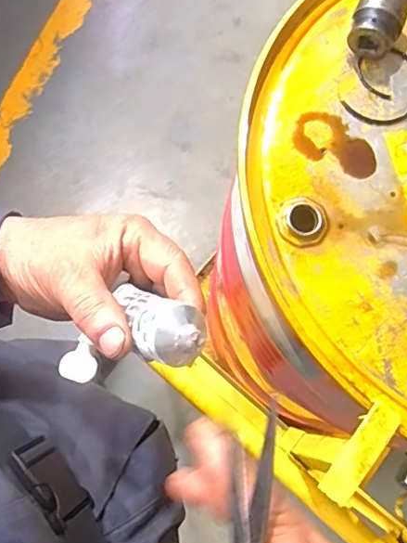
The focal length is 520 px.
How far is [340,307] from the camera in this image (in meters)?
0.468

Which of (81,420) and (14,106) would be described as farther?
(14,106)

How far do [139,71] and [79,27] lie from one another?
0.243 meters

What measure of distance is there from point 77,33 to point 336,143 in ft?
4.356

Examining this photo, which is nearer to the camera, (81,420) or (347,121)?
(81,420)

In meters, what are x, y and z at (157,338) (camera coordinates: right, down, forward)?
(-0.022, 0.032, 0.250)

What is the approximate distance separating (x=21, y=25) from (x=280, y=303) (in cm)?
146.1

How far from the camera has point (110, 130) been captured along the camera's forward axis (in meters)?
1.494

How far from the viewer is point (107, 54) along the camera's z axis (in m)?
1.569

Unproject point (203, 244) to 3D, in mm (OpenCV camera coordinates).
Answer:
(0, -74, 1424)

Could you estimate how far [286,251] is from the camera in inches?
18.88

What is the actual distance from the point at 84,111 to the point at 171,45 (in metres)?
0.339

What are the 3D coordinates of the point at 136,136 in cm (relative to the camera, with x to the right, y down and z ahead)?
(-19.1, -38.6, 148.2)

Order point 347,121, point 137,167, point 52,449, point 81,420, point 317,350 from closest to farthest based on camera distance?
point 52,449, point 81,420, point 317,350, point 347,121, point 137,167

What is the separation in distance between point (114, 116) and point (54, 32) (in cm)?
34.1

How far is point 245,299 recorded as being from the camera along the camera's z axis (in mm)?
817

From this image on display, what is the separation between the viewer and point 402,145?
512 mm

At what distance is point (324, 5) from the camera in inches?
21.47

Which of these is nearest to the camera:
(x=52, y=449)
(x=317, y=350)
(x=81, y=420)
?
(x=52, y=449)

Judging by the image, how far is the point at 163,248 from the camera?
0.977ft

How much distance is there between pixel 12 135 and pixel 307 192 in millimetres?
1217

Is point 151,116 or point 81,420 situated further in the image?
point 151,116

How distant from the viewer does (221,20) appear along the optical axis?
1.578m
